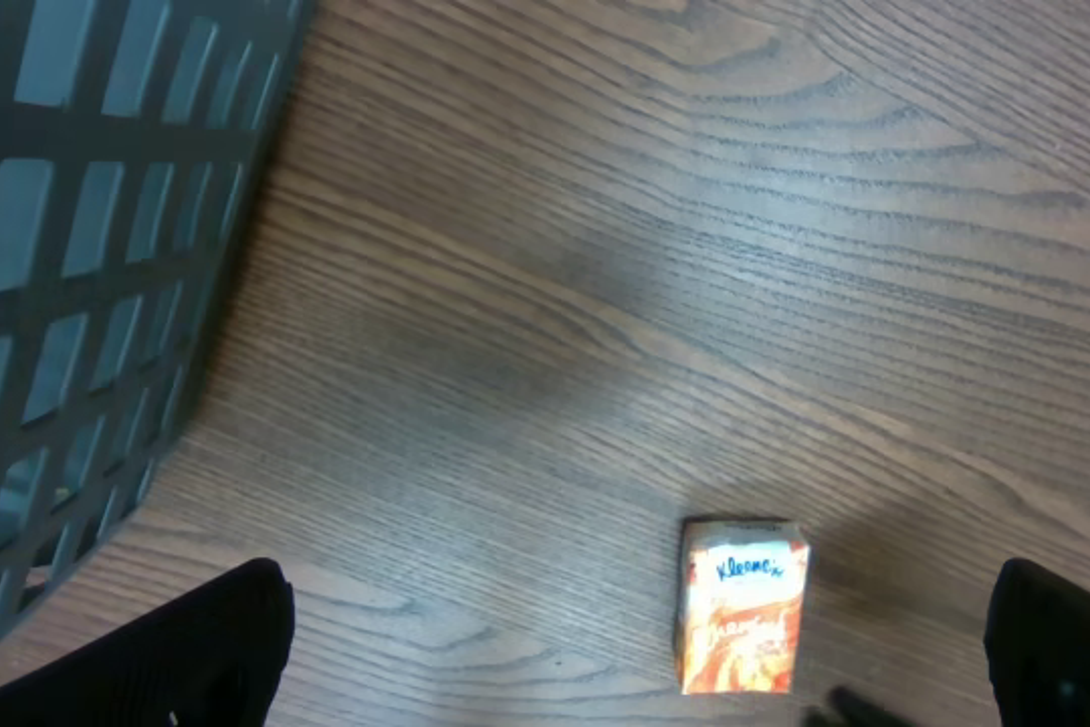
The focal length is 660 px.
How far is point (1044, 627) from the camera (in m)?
0.075
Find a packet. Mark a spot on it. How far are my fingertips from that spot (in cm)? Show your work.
Where the fingertips would meet: pixel (622, 597), depth ≈ 9.5 cm
Packet: pixel (743, 554), depth ≈ 27.8 cm
Ahead = object depth - fingertip depth = 27.8 - 9.5 = 18.3 cm
Right of the fingertips ≈ 5.0 cm
Down from the fingertips ≈ 4.6 cm
Distance = √(ahead² + right² + down²) = √(18.3² + 5.0² + 4.6²) = 19.5 cm
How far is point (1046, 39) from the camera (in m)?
0.256
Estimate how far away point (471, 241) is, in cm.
26.2
